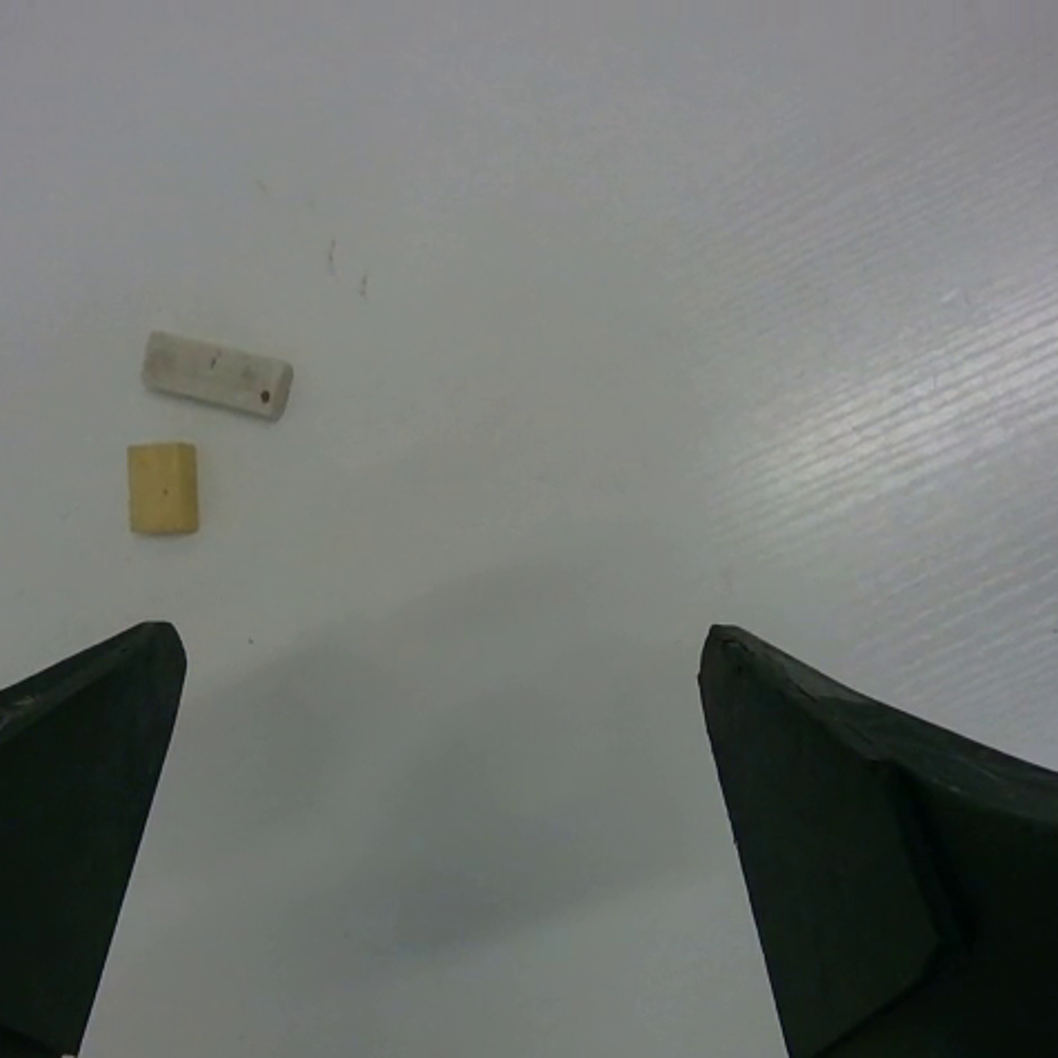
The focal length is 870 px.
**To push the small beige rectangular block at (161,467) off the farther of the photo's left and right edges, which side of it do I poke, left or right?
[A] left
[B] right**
[A]

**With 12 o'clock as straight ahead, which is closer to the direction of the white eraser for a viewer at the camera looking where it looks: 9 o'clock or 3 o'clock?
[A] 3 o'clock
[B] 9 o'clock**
[B]

